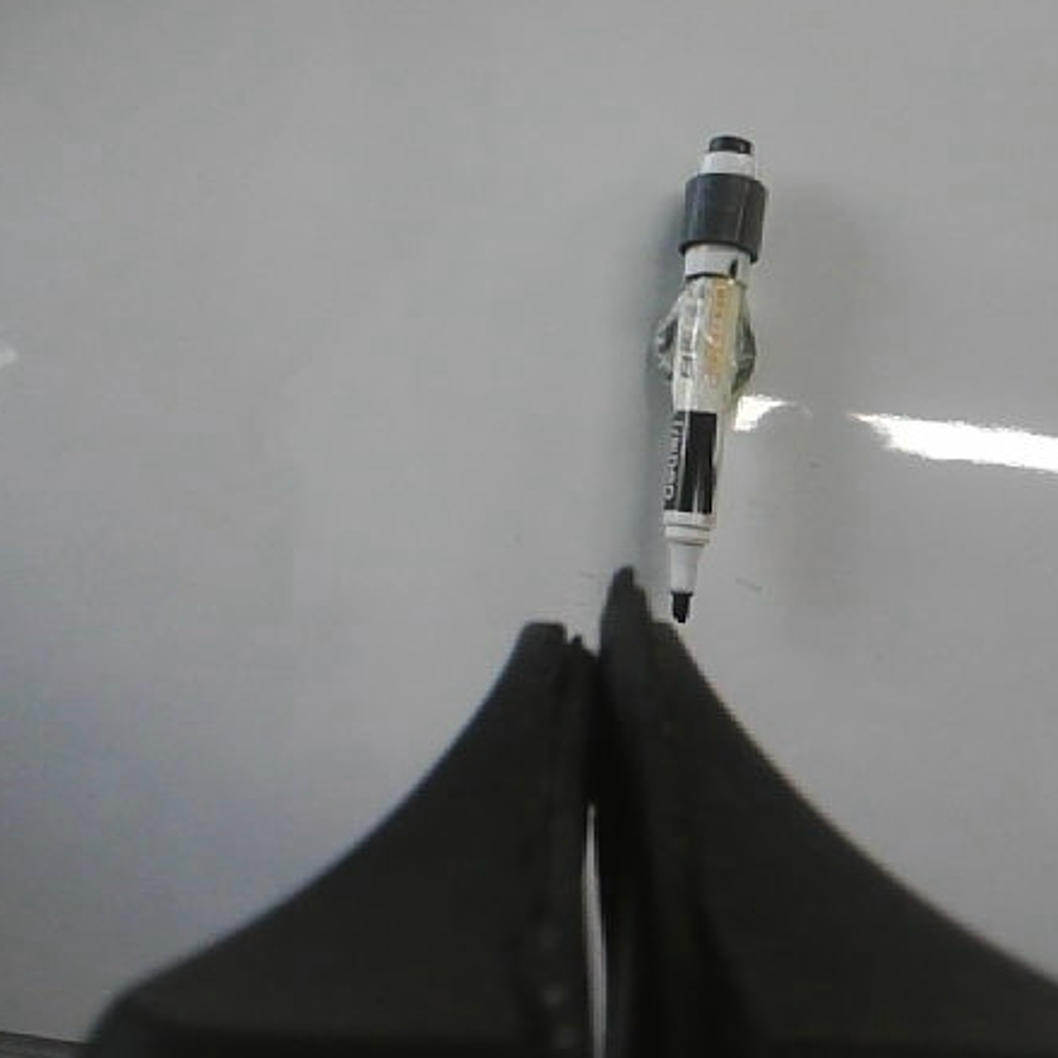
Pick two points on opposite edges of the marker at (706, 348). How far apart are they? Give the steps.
Physical size ≈ 14.1 cm
Edges: (686, 619), (722, 137)
Apparent size = √((722 − 686)² + (619 − 137)²) = 483 px
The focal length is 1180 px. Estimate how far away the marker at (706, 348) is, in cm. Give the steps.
Depth = focal length × physical size ÷ apparent size = 1180 × 14.1 ÷ 483 = 34.4 cm
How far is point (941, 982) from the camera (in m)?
0.061
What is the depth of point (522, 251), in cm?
37.0
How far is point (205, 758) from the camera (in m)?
0.365
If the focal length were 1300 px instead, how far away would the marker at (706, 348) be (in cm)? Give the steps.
Depth = focal length × physical size ÷ apparent size = 1300 × 14.1 ÷ 483 = 38.0 cm
